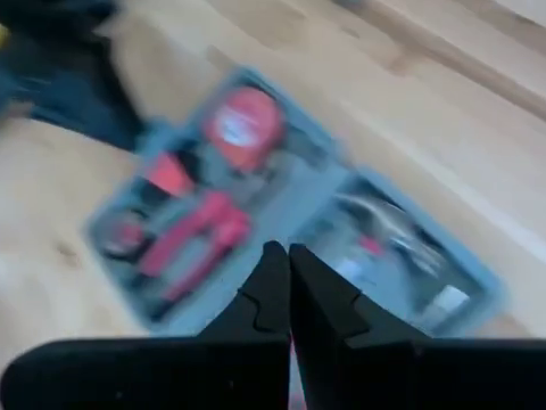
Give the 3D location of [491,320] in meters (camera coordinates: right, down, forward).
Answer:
(0.137, 0.072, 0.234)

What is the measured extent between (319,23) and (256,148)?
0.126 meters

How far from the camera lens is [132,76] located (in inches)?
14.89

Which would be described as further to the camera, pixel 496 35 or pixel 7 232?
pixel 7 232

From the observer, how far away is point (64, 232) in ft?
1.152

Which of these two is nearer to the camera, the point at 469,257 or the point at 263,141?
the point at 469,257

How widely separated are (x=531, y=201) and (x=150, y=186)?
0.971 ft

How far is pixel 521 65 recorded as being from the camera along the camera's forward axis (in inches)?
10.52

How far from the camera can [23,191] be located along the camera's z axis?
0.381m

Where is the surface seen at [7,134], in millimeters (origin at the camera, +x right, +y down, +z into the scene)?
(-306, -81, 411)

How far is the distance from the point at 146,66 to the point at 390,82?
243mm

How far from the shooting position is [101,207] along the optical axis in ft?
1.136

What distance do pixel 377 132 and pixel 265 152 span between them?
90 millimetres

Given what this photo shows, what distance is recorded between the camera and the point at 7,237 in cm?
37.0

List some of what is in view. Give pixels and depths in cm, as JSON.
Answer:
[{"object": "case", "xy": [334, 187], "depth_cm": 28.6}]

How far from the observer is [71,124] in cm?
24.3

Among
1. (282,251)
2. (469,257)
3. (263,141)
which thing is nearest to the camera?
(282,251)

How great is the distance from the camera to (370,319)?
0.066m
